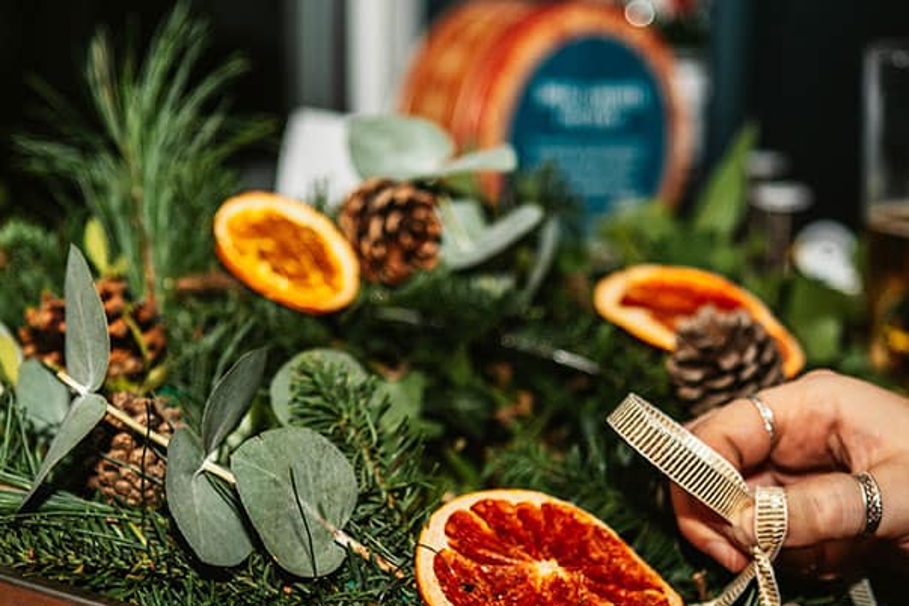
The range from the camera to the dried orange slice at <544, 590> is 56.2 centimetres.
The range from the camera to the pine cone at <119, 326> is 62.6 centimetres.
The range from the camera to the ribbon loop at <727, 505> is 58.0 centimetres.
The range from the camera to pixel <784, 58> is 124.8 centimetres.
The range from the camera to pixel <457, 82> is 95.9 centimetres.
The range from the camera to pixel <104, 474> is 58.0 centimetres.
